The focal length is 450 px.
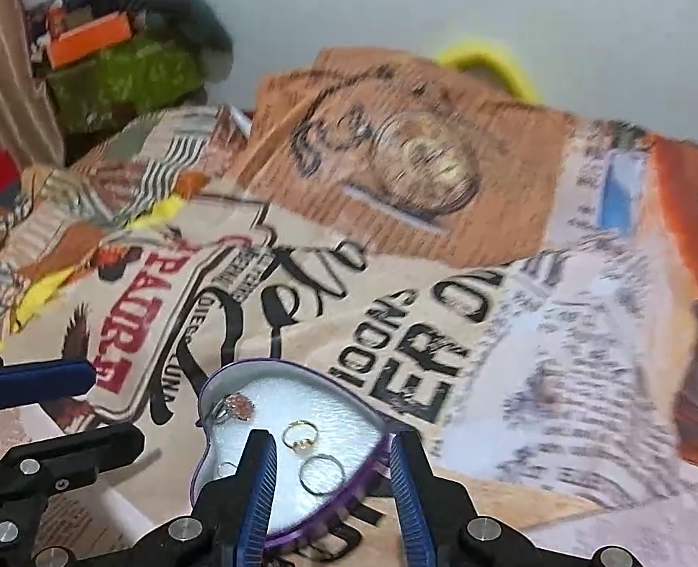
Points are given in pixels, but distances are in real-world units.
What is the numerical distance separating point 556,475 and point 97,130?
5.575 feet

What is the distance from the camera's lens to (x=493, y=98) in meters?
0.597

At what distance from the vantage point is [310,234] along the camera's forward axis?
45.3 centimetres

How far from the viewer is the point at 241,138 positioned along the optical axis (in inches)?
35.07

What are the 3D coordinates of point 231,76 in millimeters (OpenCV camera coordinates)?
(-438, -809, 1552)

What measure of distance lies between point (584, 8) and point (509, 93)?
0.356 meters

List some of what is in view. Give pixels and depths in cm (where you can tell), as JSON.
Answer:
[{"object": "gold ring", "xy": [299, 436]}, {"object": "heart-shaped purple tray", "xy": [203, 396], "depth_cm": 22.4}, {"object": "silver ring", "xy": [323, 476]}, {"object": "stone ring", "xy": [237, 410]}]

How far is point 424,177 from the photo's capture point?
48.8cm

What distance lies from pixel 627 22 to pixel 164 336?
50.43 inches

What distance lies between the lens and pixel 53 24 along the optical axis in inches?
43.48

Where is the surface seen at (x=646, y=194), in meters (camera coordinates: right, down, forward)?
(0.395, -0.130, 0.491)

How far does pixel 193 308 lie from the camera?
11.62 inches

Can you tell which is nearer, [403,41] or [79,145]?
[403,41]

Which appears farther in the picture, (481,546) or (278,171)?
(278,171)

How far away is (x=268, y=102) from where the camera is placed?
54.1 centimetres

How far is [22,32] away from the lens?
113.9 centimetres

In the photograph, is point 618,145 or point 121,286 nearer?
point 121,286

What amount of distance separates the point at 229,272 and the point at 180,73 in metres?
1.468
